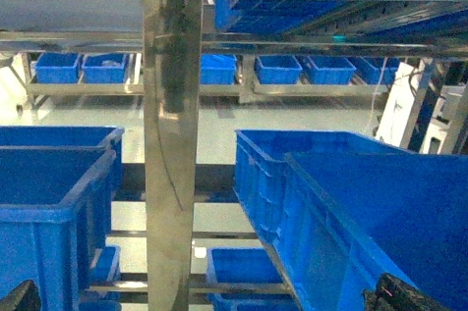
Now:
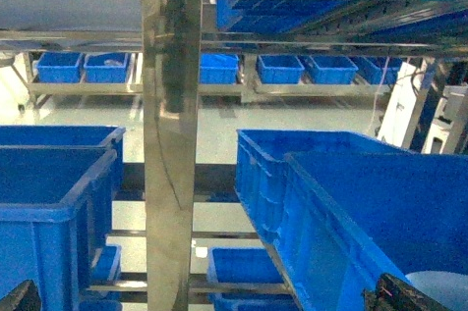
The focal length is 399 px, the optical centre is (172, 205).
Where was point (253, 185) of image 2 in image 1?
[252, 186]
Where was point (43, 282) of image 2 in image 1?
[43, 282]
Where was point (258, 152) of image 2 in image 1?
[257, 152]
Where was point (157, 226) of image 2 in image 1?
[158, 226]
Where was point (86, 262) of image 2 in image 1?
[85, 262]
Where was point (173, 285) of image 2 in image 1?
[173, 285]
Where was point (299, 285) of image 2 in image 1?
[299, 285]
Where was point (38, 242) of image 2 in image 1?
[38, 243]
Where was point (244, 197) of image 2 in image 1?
[243, 197]
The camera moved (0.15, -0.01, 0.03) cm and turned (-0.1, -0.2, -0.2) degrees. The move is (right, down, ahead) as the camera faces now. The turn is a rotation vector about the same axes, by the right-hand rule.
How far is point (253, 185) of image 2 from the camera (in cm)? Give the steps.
Same point in image 1: (252, 186)
Lens distortion: small
Without the rotation = (252, 186) rotated by (0.1, 0.2, 0.2) degrees = (254, 186)
Parallax in x = 254 - 253 = 1 px, too small to triangulate
Depth by eye ≈ 83.0 cm
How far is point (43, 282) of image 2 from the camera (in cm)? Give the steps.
Same point in image 1: (43, 282)
Lens distortion: small
Without the rotation = (43, 282) rotated by (0.1, 0.2, 0.2) degrees = (44, 281)
Parallax in x = 44 - 43 = 1 px, too small to triangulate
Depth by eye ≈ 44.7 cm
